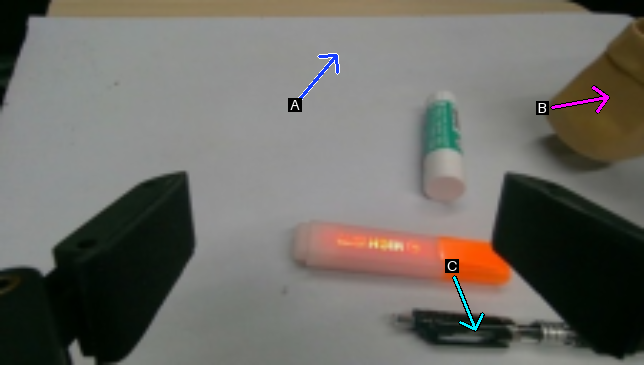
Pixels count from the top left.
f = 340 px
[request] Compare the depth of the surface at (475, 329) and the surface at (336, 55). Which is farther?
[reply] the surface at (336, 55)
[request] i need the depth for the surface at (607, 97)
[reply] 23 cm
